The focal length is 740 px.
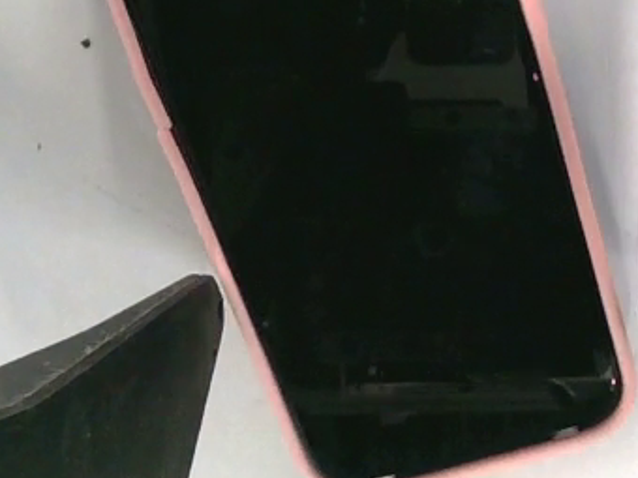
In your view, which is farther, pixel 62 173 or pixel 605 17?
pixel 62 173

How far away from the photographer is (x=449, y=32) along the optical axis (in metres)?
0.134

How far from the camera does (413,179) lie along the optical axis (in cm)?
14.3

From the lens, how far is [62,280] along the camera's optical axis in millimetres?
172

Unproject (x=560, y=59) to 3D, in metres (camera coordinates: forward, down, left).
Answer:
(0.141, -0.037, -0.048)

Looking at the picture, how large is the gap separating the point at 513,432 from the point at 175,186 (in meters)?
0.089

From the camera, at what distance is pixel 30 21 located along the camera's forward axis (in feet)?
0.513

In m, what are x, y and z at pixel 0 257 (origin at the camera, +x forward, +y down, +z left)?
(0.172, 0.004, 0.068)

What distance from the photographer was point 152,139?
0.160 metres

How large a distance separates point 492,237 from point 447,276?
1.2 cm

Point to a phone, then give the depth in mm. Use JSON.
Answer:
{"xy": [355, 94], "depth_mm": 140}

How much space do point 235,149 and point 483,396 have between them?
7.2 centimetres

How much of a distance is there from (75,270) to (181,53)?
0.057 meters

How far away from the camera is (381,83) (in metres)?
0.139

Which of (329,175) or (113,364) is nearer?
(113,364)

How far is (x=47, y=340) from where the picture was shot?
177 millimetres

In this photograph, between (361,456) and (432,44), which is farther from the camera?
(361,456)

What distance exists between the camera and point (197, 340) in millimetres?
144
